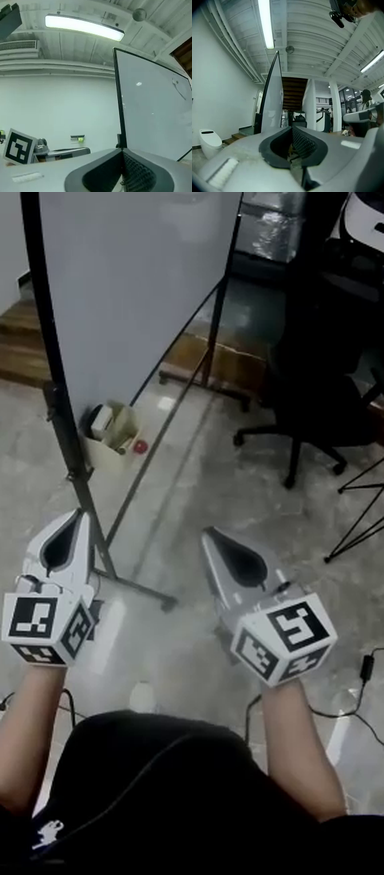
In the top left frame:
[request] In this picture, how far from the camera is the whiteboard at 157,108?
A. 0.2 m B. 0.1 m C. 0.5 m D. 0.3 m
[reply] C
[request] Is point 47,58 out past 1.4 m from the camera?
A. Yes B. No
[reply] A
[request] I need the depth offset of point 84,93 relative to point 185,153, please.
A. 1.9 m B. 1.2 m
[reply] A
[request] Depth of point 105,70 from the viewer?
A. 5.3 m B. 2.3 m C. 3.5 m
[reply] B
[request] For this image, determine the depth of point 61,89.
A. 5.5 m B. 3.5 m C. 2.3 m D. 8.5 m
[reply] C
[request] What's the camera's distance to point 156,129?
A. 0.7 m B. 1.1 m C. 0.4 m
[reply] C
